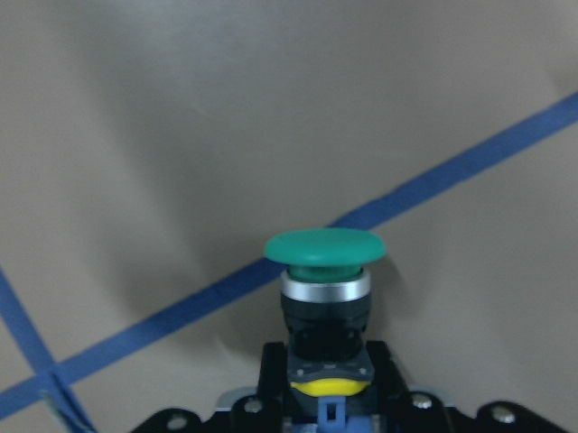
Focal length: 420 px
Okay, and how long is the green-capped button, in cm?
Answer:
4
If I'm looking through this camera, how far away is the green-capped button, in cm?
Answer:
14
